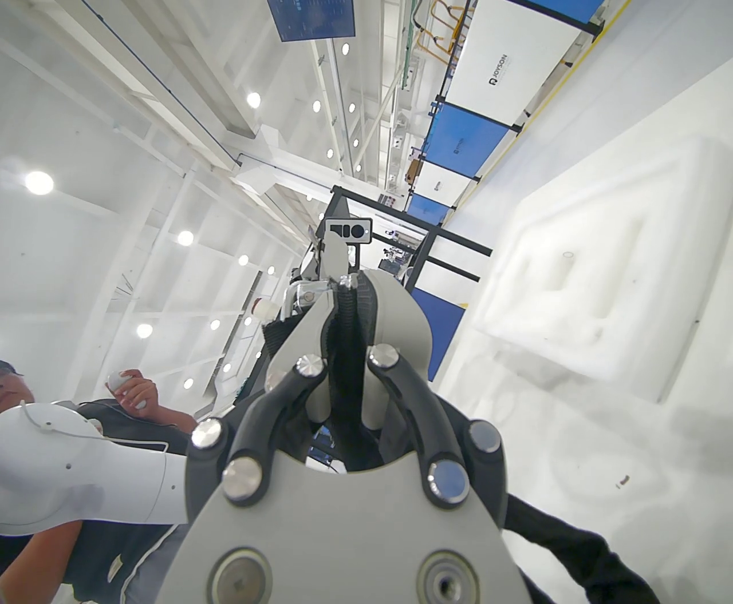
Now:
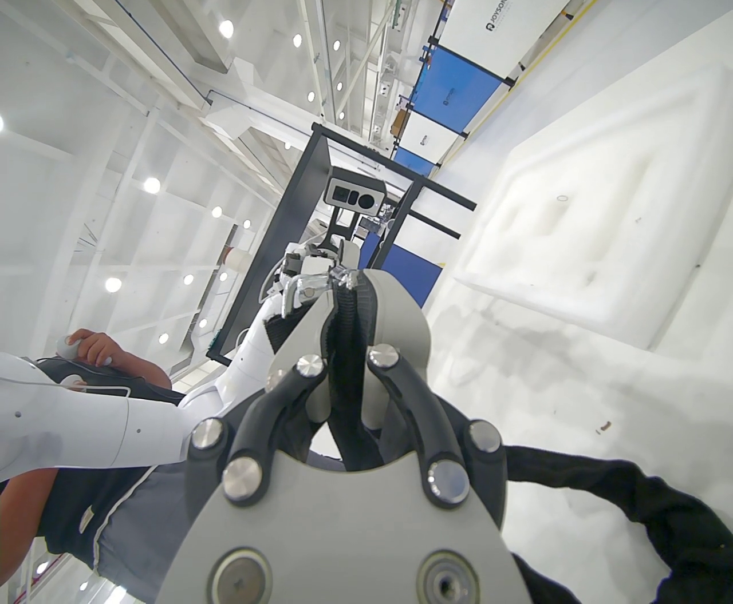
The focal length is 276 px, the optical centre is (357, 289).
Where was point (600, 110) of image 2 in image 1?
[598, 168]
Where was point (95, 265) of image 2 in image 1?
[129, 312]
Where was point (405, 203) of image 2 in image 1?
[423, 250]
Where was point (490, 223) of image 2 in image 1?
[504, 275]
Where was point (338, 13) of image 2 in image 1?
[352, 80]
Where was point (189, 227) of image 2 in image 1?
[217, 275]
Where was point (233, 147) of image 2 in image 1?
[259, 201]
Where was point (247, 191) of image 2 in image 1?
[271, 240]
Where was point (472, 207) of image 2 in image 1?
[487, 253]
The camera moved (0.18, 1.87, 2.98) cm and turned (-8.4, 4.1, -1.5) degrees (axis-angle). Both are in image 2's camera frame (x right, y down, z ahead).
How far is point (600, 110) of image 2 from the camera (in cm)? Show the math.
Match in image 1: (598, 168)
Lens distortion: too large to triangulate
Estimated depth: about 32.3 cm
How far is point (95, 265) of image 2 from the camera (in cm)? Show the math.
Match in image 1: (129, 312)
Lens distortion: too large to triangulate
Estimated depth: about 311.6 cm
